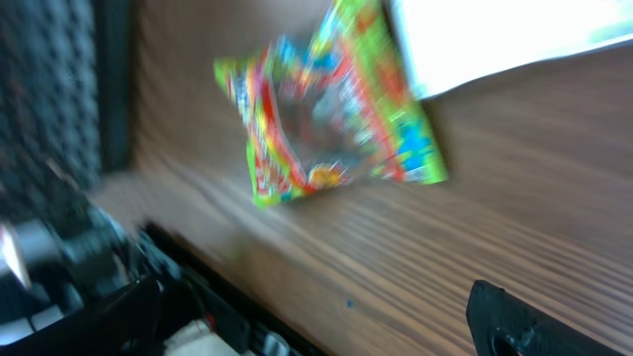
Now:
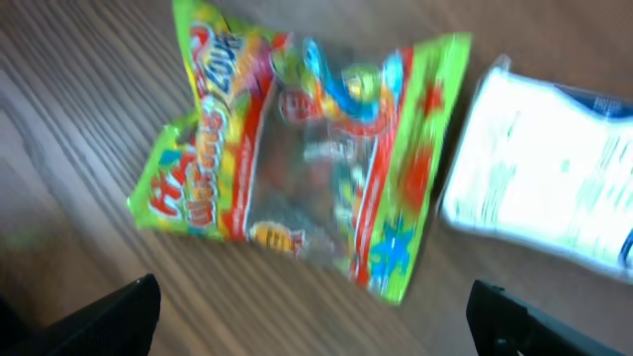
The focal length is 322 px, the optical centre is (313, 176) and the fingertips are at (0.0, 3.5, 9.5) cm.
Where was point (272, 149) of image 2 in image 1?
[297, 124]
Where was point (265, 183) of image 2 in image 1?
[307, 146]
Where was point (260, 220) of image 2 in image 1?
[311, 168]
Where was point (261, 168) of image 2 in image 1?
[295, 137]
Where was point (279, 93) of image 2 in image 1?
[277, 86]
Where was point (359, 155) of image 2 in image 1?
[347, 92]
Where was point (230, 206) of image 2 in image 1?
[290, 168]
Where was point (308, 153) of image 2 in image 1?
[317, 112]
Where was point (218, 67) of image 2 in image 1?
[241, 95]
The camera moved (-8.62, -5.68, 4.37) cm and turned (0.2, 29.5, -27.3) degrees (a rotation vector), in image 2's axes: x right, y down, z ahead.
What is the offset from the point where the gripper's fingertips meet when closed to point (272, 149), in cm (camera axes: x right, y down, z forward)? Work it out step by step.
Same point in image 1: (297, 124)
Lens distortion: small
Corrected for the turn = (297, 124) rotated by (-0.2, -29.5, 27.3) degrees = (149, 72)
Parallax in x = 149 - 272 = -123 px
Pixels from centre = 149 - 313 = -164 px
Depth = (focal length × move right - pixels from centre × move ahead) / parallax = (322 × (-8.62) - (-164) × 4.37) / (-123) = (-2775.64 - (-716.68)) / (-123) = -2058.96 / (-123) = 16.7 cm
Right of the camera = (x - centre x) × depth / focal length = (272 - 313) × 16.7 / 322 = -2.1 cm
Down from the camera = (y - centre y) × depth / focal length = (149 - 176) × 16.7 / 322 = -1.4 cm
From the fingertips = (right, down, depth) - fingertips = (-2.1, -1.4, 16.7) - (0.0, 3.5, 9.5) = (-2.1, -4.9, 7.2) cm
Between the fingers? no
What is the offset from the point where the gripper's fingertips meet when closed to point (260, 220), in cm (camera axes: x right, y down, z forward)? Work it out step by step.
Same point in image 1: (311, 168)
Lens distortion: small
Corrected for the turn = (311, 168) rotated by (-0.2, -29.5, 27.3) degrees = (140, 125)
Parallax in x = 140 - 260 = -120 px
Pixels from centre = 140 - 313 = -173 px
Depth = (focal length × move right - pixels from centre × move ahead) / parallax = (322 × (-8.62) - (-173) × 4.37) / (-120) = (-2775.64 - (-756.01)) / (-120) = -2019.63 / (-120) = 16.8 cm
Right of the camera = (x - centre x) × depth / focal length = (260 - 313) × 16.8 / 322 = -2.8 cm
Down from the camera = (y - centre y) × depth / focal length = (220 - 176) × 16.8 / 322 = 2.3 cm
From the fingertips = (right, down, depth) - fingertips = (-2.8, 2.3, 16.8) - (0.0, 3.5, 9.5) = (-2.8, -1.2, 7.3) cm
Between the fingers? no
